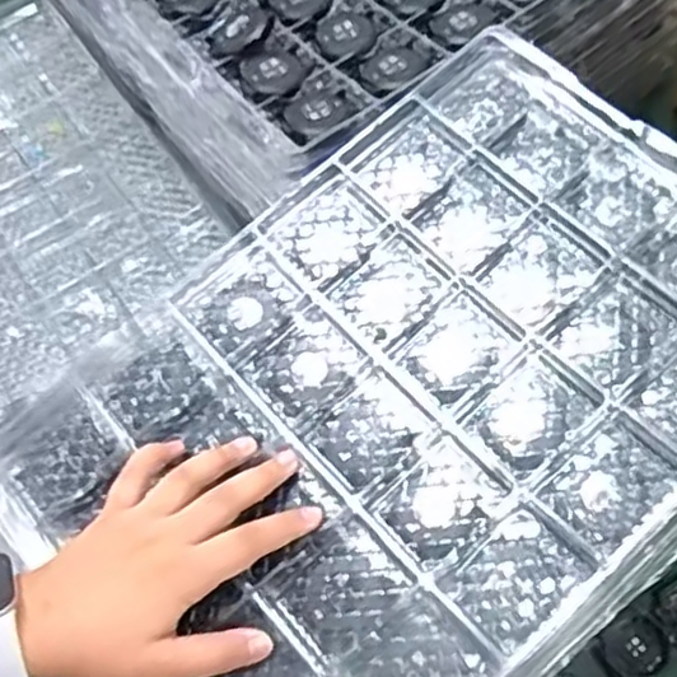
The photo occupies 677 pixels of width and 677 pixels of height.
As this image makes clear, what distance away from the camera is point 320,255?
528 mm

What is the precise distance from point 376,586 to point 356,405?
0.11 m

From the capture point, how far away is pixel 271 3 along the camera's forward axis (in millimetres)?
687

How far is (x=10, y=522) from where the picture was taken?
504 millimetres

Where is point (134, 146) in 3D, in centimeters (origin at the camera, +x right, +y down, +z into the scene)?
(-19.7, -18.5, 84.5)

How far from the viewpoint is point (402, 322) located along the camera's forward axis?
1.629 feet

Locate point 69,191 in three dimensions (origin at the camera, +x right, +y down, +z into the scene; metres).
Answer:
(-0.258, -0.140, 0.842)

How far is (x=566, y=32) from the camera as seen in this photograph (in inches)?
26.42

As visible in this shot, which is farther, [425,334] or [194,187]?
[194,187]

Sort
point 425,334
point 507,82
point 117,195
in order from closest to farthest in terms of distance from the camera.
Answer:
point 425,334 → point 507,82 → point 117,195

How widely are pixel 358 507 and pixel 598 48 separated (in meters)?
0.48

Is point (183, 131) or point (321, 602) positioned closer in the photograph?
point (321, 602)

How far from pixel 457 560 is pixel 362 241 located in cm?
21.2

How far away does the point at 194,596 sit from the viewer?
1.355 ft

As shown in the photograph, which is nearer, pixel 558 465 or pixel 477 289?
pixel 558 465

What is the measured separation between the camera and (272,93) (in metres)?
0.63

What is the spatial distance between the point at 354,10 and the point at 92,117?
12.60 inches

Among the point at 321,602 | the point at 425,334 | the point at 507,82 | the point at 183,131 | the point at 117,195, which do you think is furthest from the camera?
the point at 117,195

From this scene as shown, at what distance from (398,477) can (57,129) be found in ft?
1.96

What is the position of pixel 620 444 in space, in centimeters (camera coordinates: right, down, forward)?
(15.4, 5.8, 43.0)

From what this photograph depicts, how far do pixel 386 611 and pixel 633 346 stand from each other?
204mm

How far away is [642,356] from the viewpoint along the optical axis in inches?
17.79

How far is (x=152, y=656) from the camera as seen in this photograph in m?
0.40
